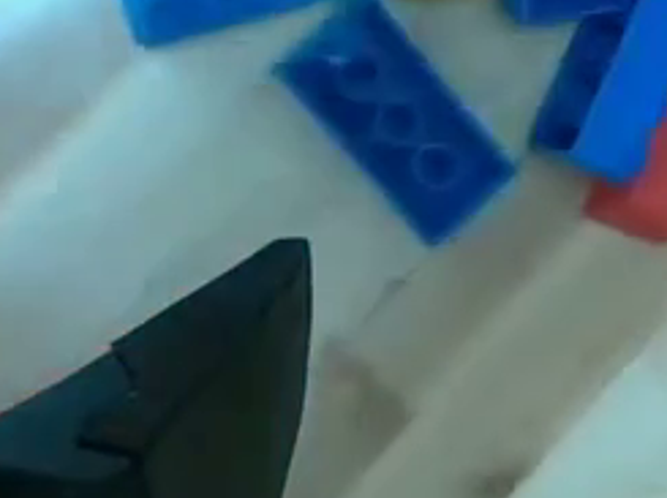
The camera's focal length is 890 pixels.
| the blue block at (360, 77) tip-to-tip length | 6 cm |
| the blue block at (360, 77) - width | 3 cm |
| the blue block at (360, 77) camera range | 23 cm |
